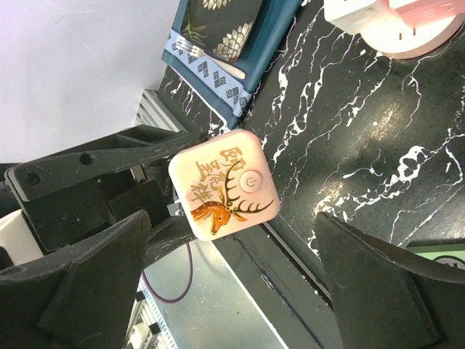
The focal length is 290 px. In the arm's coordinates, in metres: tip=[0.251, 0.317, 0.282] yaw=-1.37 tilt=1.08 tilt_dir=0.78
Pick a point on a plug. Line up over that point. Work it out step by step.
Plug: pixel (352, 16)
Going straight down, the gripper lands at: (271, 207)
Error right in the image ≈ -0.016 m (as if seen from straight overhead; perspective puts the point's pixel right of the landing spot)
Error up in the image ≈ 0.175 m
Image right, in the arm's axes = (cos(yaw), sin(yaw)) = (cos(-1.37), sin(-1.37)) = (0.199, -0.980)
Image up, in the arm's axes = (-sin(yaw), cos(yaw)) = (0.980, 0.199)
Move = error right × image right + error up × image up = -0.016 × (0.199, -0.980) + 0.175 × (0.980, 0.199) = (0.168, 0.051) m
Target = tip + move = (0.251, 0.317) + (0.168, 0.051) = (0.419, 0.368) m
Length of the move = √(0.168² + 0.051²) = 0.176 m
Lined up already (within 0.02 m)? 0.176 ≥ 0.02, so no
